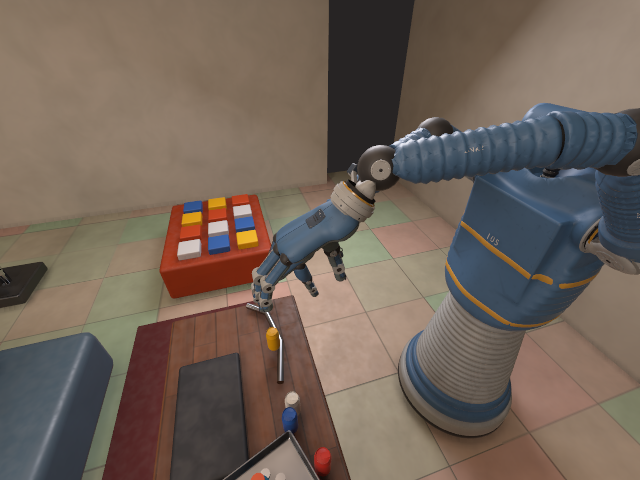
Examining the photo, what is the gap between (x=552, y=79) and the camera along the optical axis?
6.311 ft

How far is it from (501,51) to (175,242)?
2955 mm

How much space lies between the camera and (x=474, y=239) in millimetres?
1159

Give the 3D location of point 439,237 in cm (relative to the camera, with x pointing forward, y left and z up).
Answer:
(296.8, -121.3, 2.5)

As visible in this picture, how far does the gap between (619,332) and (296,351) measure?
2.091 metres

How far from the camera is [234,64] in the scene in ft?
9.515

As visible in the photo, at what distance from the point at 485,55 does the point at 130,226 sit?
3728 mm

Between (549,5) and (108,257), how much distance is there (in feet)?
12.862

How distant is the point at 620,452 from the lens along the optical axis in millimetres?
1482

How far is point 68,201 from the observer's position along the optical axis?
317.0 cm

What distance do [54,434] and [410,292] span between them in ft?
7.214

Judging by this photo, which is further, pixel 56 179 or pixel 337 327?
pixel 56 179

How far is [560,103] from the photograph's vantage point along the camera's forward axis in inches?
74.94

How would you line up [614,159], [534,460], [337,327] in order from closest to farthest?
[614,159] < [534,460] < [337,327]

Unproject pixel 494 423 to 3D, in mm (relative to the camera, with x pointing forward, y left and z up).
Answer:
(1468, -876, -921)

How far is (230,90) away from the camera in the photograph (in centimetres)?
301.8

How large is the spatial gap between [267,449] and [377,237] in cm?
238.4

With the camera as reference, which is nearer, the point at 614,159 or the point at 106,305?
the point at 614,159

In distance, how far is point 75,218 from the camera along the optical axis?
3.290 metres

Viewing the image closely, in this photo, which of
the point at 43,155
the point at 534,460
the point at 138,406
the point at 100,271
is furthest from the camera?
the point at 43,155

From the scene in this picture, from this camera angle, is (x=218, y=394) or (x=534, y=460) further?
(x=534, y=460)

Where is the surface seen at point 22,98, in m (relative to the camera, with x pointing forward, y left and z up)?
(2.587, 2.632, 1.252)

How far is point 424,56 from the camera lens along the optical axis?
306.3cm
